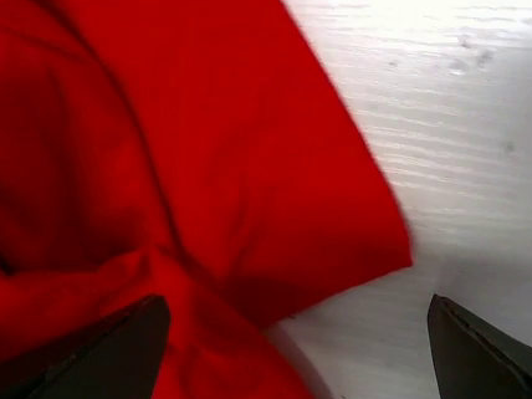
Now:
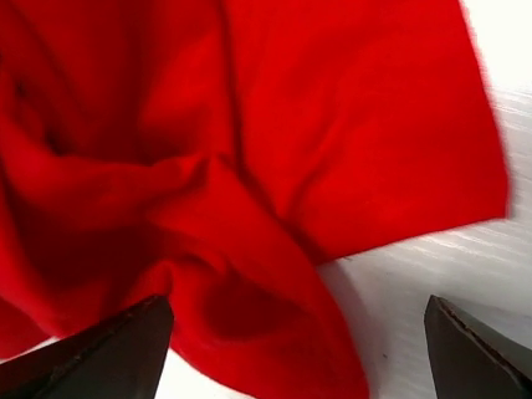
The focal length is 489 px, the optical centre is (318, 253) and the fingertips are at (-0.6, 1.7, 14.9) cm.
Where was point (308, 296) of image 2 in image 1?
[260, 358]
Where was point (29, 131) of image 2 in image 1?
out of view
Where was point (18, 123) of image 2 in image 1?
out of view
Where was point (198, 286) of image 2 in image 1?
[164, 366]
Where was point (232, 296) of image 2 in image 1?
[196, 369]
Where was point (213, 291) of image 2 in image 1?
[178, 368]
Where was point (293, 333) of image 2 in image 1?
[254, 395]
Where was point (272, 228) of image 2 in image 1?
[217, 303]
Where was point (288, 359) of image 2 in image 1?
out of view
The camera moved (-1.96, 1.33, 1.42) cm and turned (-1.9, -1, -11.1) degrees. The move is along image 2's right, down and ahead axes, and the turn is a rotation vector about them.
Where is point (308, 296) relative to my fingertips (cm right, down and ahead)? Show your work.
Match in image 1: (260, 358)
Lens distortion: small
Corrected for the turn = (260, 358) rotated by (1.9, 1, 11.1) degrees = (252, 329)
Parallax in x = 252 - 308 = -56 px
Pixels from centre = 252 - 318 = -66 px
Depth = (focal length * move right - pixels from centre * move ahead) / parallax = (489 * (-1.96) - (-66) * 1.42) / (-56) = (-958.44 - (-93.72)) / (-56) = -864.72 / (-56) = 15.4 cm
Right of the camera = (x - centre x) * depth / focal length = (308 - 318) * 15.4 / 489 = -0.3 cm
Down from the camera = (y - centre y) * depth / focal length = (296 - 253) * 15.4 / 489 = 1.4 cm
From the fingertips = (right, down, depth) - fingertips = (-0.3, 1.4, 15.4) - (-0.6, 1.7, 14.9) = (0.3, -0.3, 0.5) cm
Would the fingertips close on that exact spot? maybe
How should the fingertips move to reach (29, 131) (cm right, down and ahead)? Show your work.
Match in image 1: out of view, so can't triangulate
Depth by eye: about 13.7 cm
Right of the camera = (x - centre x) * depth / focal length = (29 - 318) * 13.7 / 489 = -8.1 cm
Down from the camera = (y - centre y) * depth / focal length = (131 - 253) * 13.7 / 489 = -3.4 cm
From the fingertips = (right, down, depth) - fingertips = (-8.1, -3.4, 13.7) - (-0.6, 1.7, 14.9) = (-7.5, -5.1, -1.2) cm
Would the fingertips close on that exact spot? no
